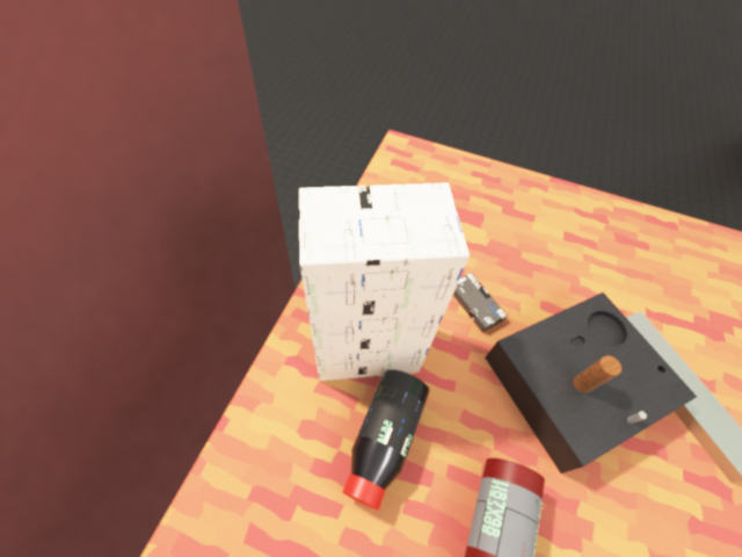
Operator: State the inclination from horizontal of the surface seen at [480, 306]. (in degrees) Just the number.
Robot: 1
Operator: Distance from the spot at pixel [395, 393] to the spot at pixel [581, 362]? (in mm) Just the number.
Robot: 166
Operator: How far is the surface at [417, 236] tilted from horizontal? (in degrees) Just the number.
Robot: 0
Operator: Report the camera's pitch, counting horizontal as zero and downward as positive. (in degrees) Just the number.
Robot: 57
